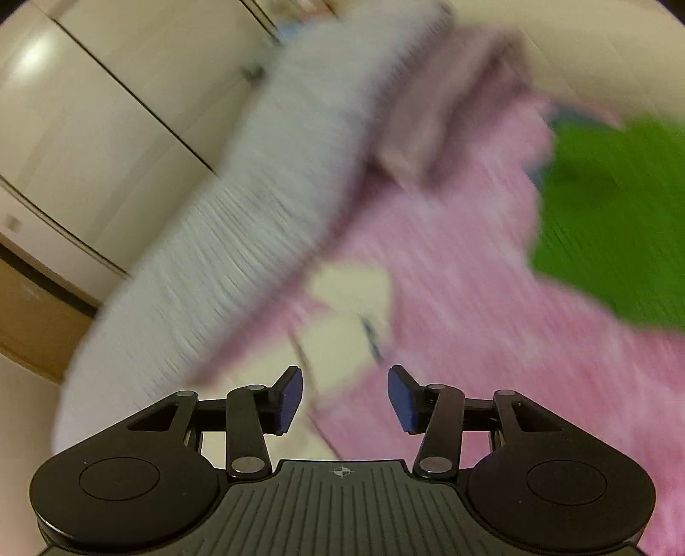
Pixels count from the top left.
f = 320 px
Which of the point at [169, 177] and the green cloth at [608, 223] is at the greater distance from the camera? the point at [169, 177]
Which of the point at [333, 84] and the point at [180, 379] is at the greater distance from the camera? the point at [180, 379]
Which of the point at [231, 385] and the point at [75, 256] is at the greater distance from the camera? the point at [75, 256]
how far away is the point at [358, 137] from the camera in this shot approximately 523 mm
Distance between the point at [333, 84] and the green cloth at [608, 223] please approximately 517 mm
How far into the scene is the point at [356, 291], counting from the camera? approximately 551 mm
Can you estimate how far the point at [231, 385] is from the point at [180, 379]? approximately 116 mm
